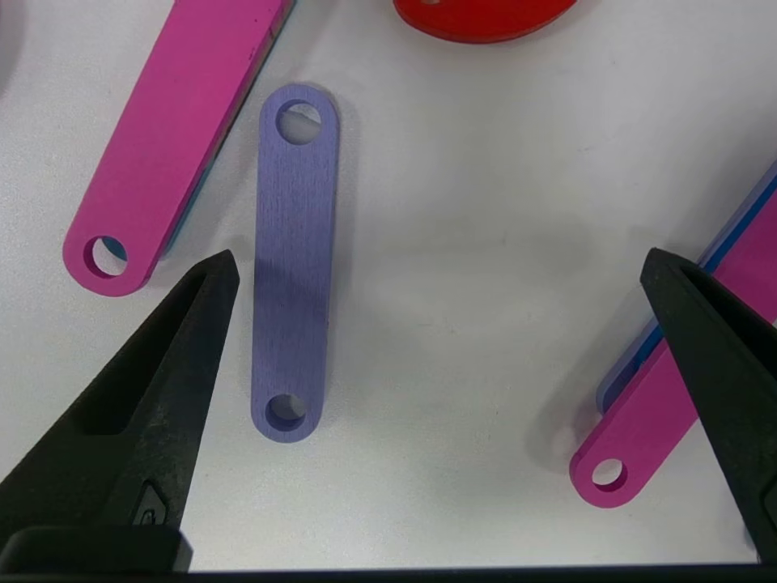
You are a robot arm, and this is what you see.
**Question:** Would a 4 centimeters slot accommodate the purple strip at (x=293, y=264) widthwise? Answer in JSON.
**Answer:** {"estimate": true}

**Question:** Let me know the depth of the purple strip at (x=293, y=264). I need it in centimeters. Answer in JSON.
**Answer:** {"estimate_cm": 13}

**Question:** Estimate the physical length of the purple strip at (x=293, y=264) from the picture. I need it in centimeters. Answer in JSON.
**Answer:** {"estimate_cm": 9}

